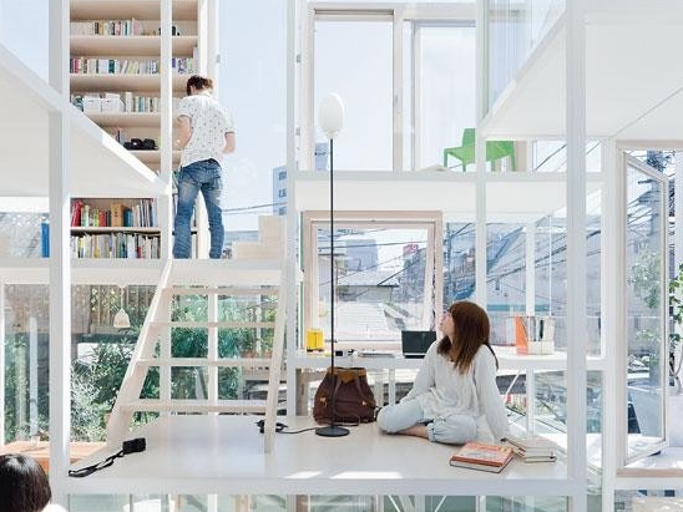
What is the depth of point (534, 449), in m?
2.752
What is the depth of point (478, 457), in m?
2.617
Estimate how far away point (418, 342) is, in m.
4.352
